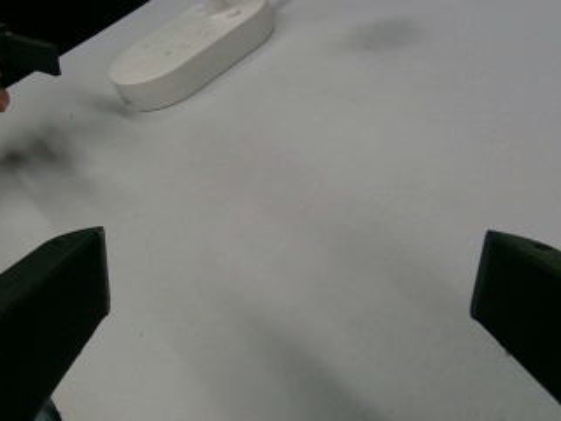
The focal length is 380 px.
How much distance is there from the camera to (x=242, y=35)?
1.156 ft

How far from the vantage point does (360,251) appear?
194mm

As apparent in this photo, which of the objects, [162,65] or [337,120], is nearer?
[337,120]

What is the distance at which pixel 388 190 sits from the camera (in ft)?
0.705

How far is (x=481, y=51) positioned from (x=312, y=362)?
24.0 cm

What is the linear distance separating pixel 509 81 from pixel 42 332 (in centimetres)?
27.8

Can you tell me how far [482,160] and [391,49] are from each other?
137 mm

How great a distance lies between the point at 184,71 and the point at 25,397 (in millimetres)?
309

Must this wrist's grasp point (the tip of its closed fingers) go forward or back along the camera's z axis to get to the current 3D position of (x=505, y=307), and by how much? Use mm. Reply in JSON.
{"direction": "back", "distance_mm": 26}

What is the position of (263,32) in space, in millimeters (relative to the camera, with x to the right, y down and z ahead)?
(-17, -173, 368)

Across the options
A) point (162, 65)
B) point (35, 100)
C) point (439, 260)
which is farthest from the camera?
point (35, 100)

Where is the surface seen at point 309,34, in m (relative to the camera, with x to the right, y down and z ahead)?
(0.026, -0.165, 0.360)

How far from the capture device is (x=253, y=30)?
14.10 inches

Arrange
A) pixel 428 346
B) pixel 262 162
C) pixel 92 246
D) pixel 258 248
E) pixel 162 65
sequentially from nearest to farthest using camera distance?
1. pixel 92 246
2. pixel 428 346
3. pixel 258 248
4. pixel 262 162
5. pixel 162 65

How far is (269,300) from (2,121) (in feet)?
1.396

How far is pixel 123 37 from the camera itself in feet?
1.622

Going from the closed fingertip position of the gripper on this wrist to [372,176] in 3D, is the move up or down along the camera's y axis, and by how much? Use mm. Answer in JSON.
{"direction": "up", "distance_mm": 26}

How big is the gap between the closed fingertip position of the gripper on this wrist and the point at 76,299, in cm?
5.7

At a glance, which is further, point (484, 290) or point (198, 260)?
point (198, 260)

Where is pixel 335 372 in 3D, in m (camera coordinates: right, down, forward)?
(0.023, 0.067, 0.160)

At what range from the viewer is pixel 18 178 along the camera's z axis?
332 mm

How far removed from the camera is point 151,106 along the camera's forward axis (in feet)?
1.105

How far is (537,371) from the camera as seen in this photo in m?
0.080

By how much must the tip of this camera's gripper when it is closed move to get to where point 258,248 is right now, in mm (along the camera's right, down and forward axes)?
(-12, 14, 99)

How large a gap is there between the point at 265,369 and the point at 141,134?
0.238 m

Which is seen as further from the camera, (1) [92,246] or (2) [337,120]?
(2) [337,120]

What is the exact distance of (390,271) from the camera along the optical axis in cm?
18.4
